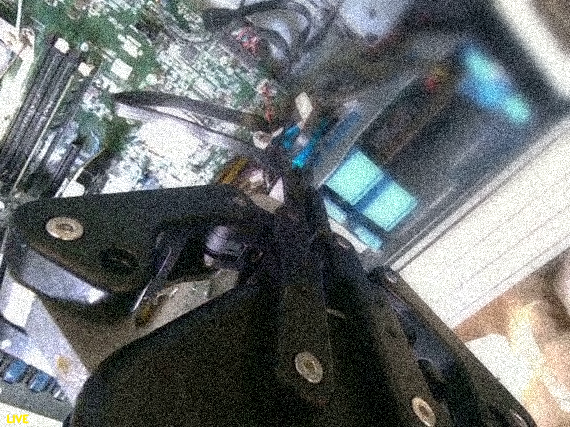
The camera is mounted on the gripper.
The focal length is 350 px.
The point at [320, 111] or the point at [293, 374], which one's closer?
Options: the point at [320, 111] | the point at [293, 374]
the point at [293, 374]
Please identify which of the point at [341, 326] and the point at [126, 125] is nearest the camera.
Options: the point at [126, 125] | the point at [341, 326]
the point at [341, 326]
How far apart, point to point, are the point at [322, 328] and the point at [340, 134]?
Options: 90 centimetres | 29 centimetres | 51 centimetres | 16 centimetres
16 centimetres
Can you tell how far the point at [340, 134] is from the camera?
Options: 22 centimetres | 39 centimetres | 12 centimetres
22 centimetres
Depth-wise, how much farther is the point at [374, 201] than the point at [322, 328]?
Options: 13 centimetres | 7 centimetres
13 centimetres
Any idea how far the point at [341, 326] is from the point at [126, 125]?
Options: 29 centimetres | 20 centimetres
29 centimetres
